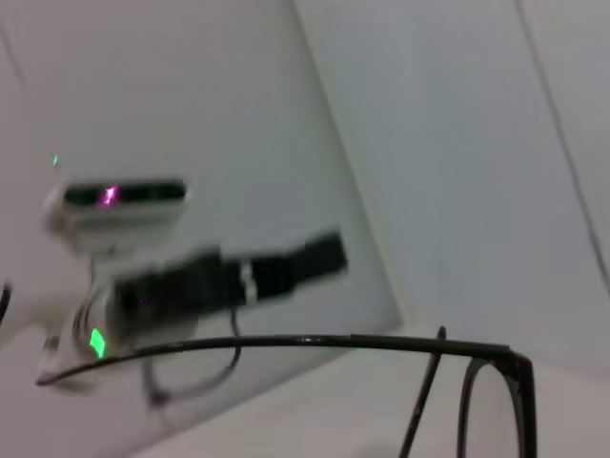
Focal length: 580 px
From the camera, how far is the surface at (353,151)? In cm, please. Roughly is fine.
Around 81cm.

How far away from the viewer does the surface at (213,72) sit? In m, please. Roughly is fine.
Roughly 0.79m.

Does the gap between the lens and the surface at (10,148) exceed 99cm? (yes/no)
No

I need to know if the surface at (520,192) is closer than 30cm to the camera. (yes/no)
No

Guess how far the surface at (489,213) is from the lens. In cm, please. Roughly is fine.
Looks like 60cm.

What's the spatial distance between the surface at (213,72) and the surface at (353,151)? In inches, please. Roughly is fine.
9in or so.

